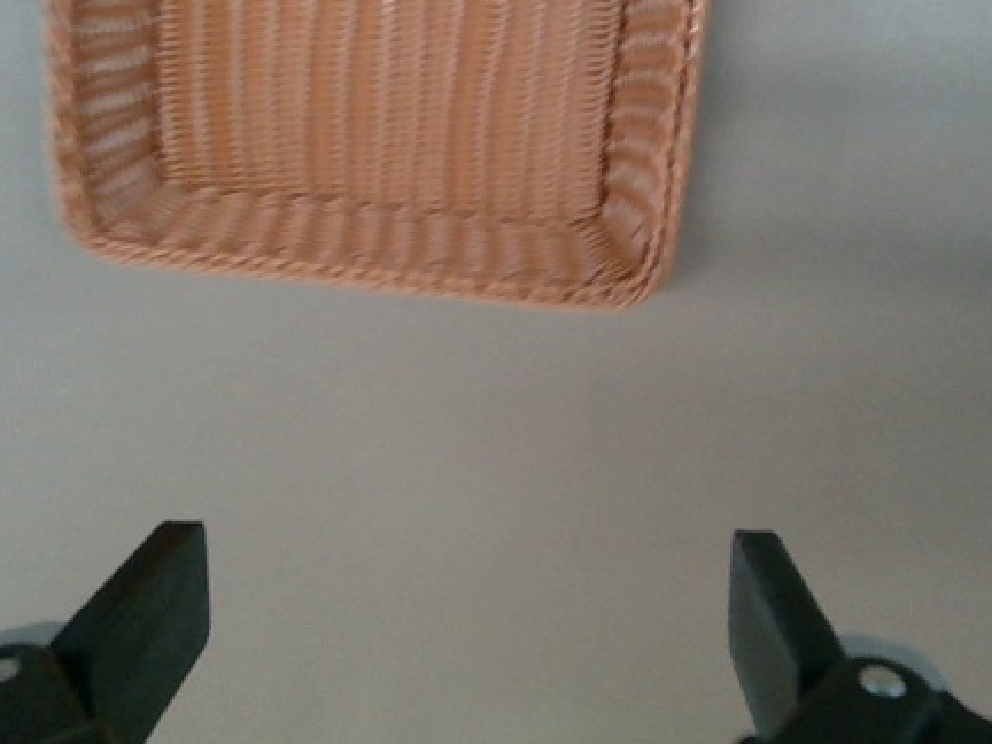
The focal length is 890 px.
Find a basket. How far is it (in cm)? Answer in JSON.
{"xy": [384, 53], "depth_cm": 52.6}
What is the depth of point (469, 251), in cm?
52.5
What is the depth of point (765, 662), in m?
0.127
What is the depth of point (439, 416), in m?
0.580
